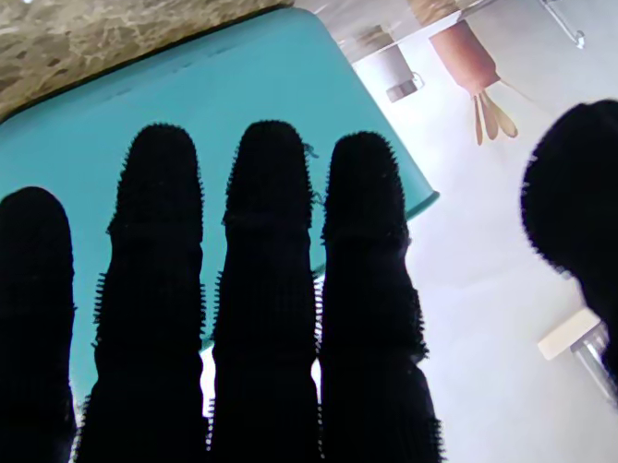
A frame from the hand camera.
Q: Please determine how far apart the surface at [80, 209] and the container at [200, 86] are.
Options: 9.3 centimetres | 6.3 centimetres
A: 9.3 centimetres
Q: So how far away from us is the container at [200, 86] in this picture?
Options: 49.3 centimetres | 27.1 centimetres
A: 27.1 centimetres
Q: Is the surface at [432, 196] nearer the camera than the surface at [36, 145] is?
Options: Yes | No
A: No
